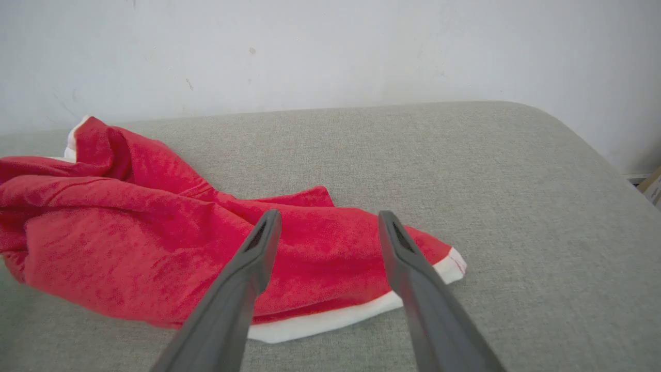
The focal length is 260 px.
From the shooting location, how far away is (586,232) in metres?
0.185

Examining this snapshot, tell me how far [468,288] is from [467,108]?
0.267 m

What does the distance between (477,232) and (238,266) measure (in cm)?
17.6

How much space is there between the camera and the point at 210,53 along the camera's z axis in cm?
40.0

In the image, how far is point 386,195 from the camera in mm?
215

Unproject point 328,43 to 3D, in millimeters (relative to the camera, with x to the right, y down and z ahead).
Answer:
(-2, -251, 390)

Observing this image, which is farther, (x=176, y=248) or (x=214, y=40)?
(x=214, y=40)

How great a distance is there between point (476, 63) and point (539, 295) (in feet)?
1.324

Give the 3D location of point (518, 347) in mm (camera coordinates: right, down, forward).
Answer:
(106, 80, 136)

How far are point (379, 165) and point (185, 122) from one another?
0.264 meters

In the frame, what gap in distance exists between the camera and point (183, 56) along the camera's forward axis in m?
0.402

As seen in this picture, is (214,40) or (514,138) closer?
(514,138)

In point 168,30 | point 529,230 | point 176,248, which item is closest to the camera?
point 176,248

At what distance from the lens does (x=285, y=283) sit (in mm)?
152

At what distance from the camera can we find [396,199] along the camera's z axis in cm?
21.1

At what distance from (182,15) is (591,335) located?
0.557 meters

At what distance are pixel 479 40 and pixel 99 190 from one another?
1.681 feet

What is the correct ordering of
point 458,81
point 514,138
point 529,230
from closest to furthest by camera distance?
point 529,230
point 514,138
point 458,81

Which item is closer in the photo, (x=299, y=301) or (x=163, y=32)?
(x=299, y=301)

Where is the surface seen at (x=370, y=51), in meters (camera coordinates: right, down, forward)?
(0.064, -0.244, 0.399)

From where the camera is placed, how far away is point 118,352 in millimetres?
139

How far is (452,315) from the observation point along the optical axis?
63mm

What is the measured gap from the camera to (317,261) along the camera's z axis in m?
0.159
